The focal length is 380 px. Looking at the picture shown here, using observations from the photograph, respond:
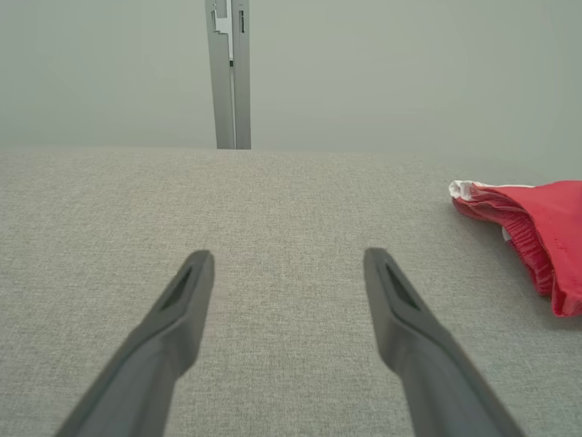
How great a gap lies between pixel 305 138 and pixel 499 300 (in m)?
0.560

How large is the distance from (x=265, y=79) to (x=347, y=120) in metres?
0.176

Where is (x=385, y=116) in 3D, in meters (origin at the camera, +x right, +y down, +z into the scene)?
(0.182, -0.197, 0.746)

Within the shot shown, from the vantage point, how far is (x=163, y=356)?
0.075 meters

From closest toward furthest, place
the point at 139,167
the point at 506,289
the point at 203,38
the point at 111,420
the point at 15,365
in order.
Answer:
the point at 111,420 → the point at 15,365 → the point at 506,289 → the point at 139,167 → the point at 203,38

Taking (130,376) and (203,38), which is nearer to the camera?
(130,376)

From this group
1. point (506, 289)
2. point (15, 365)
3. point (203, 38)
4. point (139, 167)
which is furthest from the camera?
point (203, 38)

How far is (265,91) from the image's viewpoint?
2.363ft

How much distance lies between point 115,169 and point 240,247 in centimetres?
19.8

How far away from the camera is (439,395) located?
0.223ft

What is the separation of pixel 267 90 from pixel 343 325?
0.578m

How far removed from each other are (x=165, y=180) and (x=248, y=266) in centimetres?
16.4

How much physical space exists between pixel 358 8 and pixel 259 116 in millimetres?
253

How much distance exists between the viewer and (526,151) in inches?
31.04

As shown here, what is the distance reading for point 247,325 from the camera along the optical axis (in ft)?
0.757

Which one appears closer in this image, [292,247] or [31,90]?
[292,247]

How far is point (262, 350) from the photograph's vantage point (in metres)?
0.217

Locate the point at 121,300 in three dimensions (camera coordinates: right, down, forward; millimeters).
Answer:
(-109, 53, 236)

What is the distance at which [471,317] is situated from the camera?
251 mm

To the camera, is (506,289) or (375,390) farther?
(506,289)

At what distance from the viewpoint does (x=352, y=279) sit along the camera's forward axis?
10.70 inches

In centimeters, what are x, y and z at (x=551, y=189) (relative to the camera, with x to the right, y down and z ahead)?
(20.1, -2.2, 29.7)

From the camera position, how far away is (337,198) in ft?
1.207
